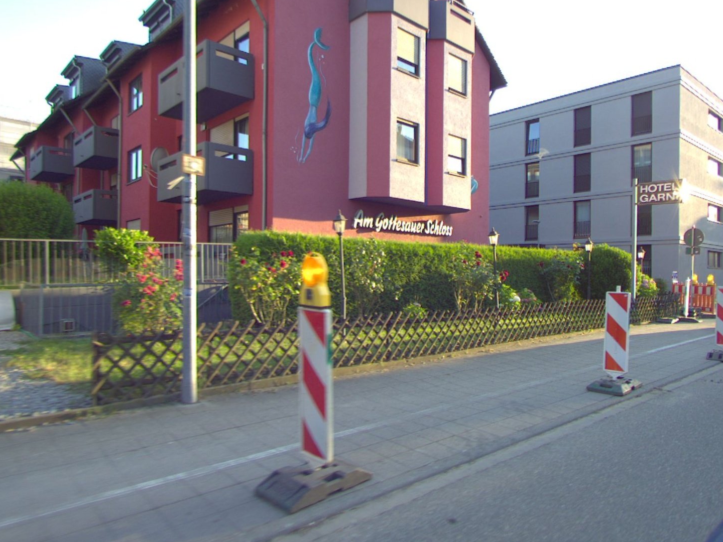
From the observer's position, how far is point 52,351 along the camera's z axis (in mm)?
7074

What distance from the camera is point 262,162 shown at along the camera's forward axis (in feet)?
47.1

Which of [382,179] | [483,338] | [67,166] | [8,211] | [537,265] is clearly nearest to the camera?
[483,338]

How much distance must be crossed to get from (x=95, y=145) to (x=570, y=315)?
20.4 meters

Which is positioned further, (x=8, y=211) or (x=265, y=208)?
(x=265, y=208)

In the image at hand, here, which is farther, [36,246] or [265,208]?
[265,208]

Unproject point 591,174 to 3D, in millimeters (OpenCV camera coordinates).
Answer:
(14615, -5903, 32107)

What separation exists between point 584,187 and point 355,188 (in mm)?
22202

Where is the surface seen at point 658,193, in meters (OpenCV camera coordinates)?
(9.29, -2.34, 15.92)

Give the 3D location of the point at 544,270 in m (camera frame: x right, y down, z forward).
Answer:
(5.96, -0.03, 16.54)

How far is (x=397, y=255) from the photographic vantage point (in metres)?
12.2

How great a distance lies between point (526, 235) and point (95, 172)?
27.4 m

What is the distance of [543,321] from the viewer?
12.5m

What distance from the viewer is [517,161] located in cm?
3565

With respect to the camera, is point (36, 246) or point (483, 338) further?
point (36, 246)

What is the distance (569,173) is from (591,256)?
18047 millimetres

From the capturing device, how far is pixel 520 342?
10.2 meters

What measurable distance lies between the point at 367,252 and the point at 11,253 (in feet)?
26.7

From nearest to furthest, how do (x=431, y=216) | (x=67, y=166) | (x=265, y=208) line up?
(x=265, y=208), (x=431, y=216), (x=67, y=166)

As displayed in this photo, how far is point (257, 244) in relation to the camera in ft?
33.1

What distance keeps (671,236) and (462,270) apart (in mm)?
22118

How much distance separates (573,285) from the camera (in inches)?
733

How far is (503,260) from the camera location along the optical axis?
592 inches
